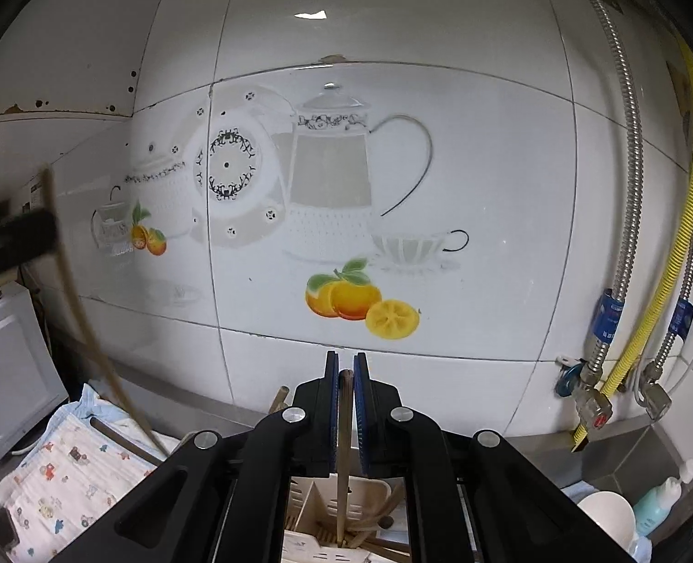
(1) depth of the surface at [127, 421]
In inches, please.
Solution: Roughly 12.5 in.
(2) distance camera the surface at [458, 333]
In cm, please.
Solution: I'd estimate 23.4 cm.
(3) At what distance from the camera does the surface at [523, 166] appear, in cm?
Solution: Depth: 18.1 cm.
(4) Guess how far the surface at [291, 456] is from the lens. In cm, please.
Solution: I'd say 6.3 cm.
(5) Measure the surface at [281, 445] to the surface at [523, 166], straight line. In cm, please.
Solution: The distance is about 24.0 cm.
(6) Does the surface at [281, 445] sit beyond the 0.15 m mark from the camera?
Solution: no
